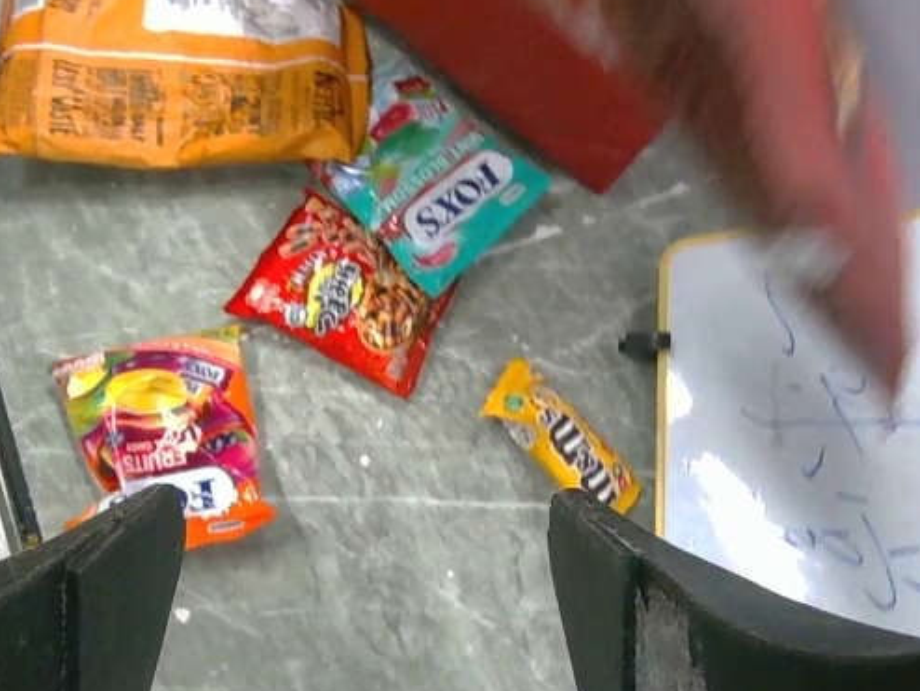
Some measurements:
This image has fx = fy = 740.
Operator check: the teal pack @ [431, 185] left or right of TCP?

Right, no doubt.

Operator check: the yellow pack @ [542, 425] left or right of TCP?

Right, no doubt.

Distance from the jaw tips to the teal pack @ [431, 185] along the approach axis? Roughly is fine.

That'd be 39 centimeters.

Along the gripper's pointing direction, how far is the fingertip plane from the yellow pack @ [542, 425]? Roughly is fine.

I'd say 23 centimeters.

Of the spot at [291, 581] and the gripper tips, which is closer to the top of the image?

The gripper tips are closer to the top edge than the spot at [291, 581].

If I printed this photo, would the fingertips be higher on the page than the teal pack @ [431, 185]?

No.

